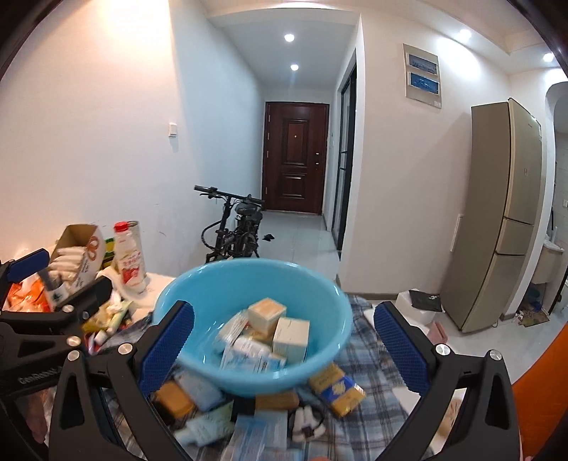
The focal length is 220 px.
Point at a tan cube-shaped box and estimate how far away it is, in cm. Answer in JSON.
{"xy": [266, 312], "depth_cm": 36.7}
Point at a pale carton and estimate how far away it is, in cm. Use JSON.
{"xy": [291, 336], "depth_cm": 32.5}
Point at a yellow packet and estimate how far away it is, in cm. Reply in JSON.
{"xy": [337, 390], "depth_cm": 26.3}
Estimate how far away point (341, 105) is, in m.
2.629
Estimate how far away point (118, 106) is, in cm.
66.2
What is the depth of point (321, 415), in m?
0.227
